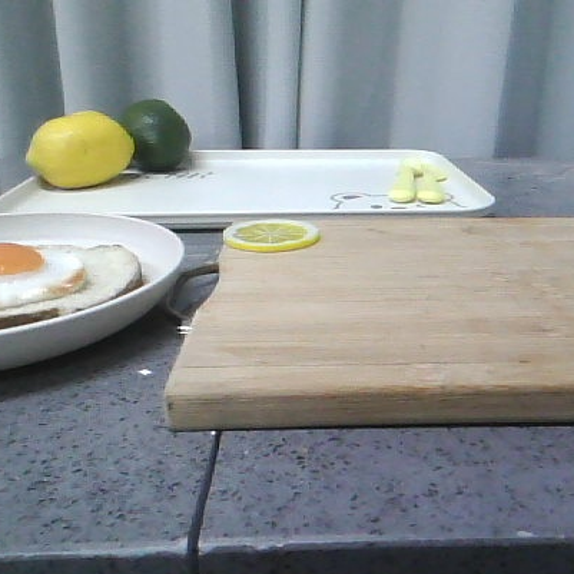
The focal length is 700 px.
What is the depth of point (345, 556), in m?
0.208
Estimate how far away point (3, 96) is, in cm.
77.0
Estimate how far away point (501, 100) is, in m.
0.799
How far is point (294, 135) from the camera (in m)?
0.783
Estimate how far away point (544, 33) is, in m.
0.837
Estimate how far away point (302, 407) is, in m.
0.257
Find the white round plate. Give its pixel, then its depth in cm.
(16, 345), 27.6 cm
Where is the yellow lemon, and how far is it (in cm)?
(75, 149), 58.9 cm
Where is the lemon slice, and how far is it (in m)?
(299, 235), 0.414 m
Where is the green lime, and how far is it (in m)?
(163, 136), 0.657 m
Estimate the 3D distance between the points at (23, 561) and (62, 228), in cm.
28.1
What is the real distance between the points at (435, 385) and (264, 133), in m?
0.601
